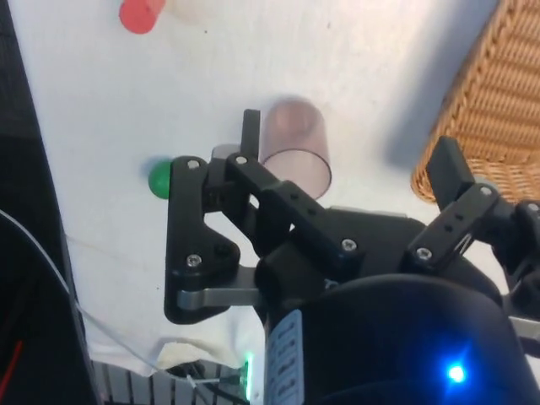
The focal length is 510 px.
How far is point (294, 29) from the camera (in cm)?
47.6
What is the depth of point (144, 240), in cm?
68.6
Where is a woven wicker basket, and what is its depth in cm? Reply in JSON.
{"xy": [490, 113], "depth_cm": 51.5}
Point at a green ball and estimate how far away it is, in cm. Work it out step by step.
Location: (160, 173)
Edge pixels: (158, 197), (160, 162)
Size in the image = sqrt((160 - 158)**2 + (197 - 162)**2) = 35 px
Physical size ~ 4.0 cm
Distance = focal length * physical size / size in the image = 510 * 4.0 / 35 = 58.3 cm
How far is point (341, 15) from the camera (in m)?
0.47
